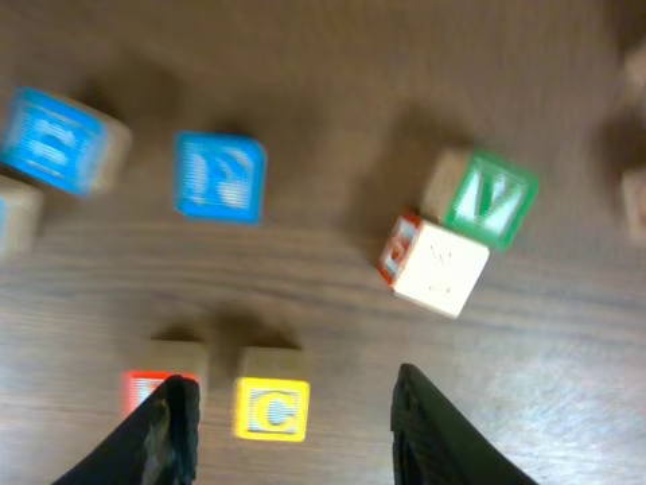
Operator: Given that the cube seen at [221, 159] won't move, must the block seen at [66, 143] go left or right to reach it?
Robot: right
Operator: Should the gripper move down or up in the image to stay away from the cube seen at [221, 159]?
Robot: down
